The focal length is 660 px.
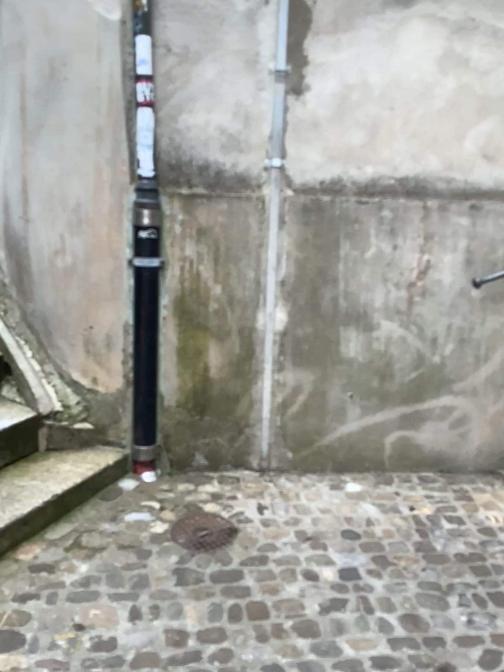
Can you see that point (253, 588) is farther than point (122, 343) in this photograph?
No

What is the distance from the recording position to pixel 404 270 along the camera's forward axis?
301cm

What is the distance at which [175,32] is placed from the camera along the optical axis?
2.79 metres

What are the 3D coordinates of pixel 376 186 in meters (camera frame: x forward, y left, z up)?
(2.95, -0.56, 0.67)

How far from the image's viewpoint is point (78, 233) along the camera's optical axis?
9.43 ft

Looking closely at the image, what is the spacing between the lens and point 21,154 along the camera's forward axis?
2.86m

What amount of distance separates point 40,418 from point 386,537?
1.57 meters

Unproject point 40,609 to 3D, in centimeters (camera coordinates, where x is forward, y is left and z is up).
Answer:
(212, 67, -87)

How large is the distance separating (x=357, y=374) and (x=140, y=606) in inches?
56.3

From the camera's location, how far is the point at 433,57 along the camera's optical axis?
2.90m

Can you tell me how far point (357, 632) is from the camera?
2121 millimetres

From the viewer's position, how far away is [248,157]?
2877 mm

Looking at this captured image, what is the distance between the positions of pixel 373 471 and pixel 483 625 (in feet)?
3.42

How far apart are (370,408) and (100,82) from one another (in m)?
1.88

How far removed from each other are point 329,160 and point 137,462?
1594mm

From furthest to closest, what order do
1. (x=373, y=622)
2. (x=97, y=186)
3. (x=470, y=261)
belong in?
(x=470, y=261)
(x=97, y=186)
(x=373, y=622)

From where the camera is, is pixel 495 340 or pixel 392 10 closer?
pixel 392 10

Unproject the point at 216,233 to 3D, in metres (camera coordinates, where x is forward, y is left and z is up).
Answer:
(2.91, 0.16, 0.45)

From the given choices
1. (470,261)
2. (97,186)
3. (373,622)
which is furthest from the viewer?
(470,261)

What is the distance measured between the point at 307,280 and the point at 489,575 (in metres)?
1.41

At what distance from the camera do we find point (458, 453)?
3186 mm

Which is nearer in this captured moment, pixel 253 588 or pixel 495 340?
pixel 253 588

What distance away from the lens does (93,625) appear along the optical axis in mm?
2075
